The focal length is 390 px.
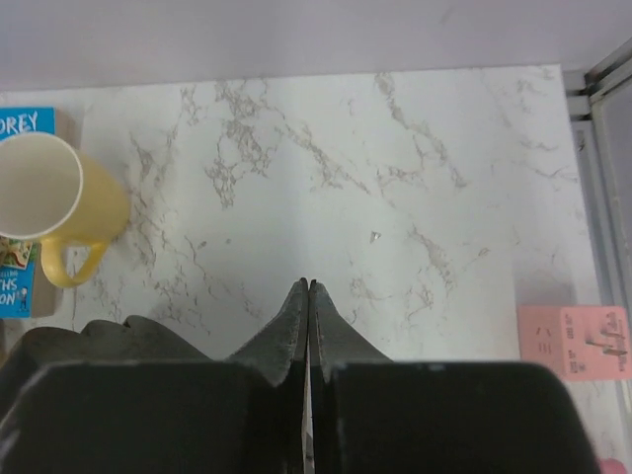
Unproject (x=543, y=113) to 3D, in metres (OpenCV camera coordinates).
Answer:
(0.246, -0.134, 0.410)

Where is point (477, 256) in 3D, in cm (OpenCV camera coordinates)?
(16.3, 1.8, 38.5)

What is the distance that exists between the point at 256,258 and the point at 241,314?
56 millimetres

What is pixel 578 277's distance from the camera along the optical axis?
38.4 cm

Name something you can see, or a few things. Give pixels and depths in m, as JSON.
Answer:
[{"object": "small pink block", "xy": [573, 341], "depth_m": 0.315}, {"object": "yellow mug", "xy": [49, 197], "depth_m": 0.322}]

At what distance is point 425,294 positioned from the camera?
1.239ft

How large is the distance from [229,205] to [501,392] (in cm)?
36.9

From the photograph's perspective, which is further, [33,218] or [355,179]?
[355,179]

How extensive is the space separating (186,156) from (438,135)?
262 mm

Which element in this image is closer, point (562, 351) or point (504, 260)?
point (562, 351)

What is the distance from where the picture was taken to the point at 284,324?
0.333 feet

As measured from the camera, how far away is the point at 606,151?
42.8 cm

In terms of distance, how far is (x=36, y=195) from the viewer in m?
0.311

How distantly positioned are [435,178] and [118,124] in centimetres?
33.0

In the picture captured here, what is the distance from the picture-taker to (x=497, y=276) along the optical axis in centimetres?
38.2

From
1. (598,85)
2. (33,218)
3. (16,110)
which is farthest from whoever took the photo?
(598,85)

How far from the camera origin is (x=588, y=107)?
1.427ft

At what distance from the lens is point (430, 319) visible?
1.228 feet
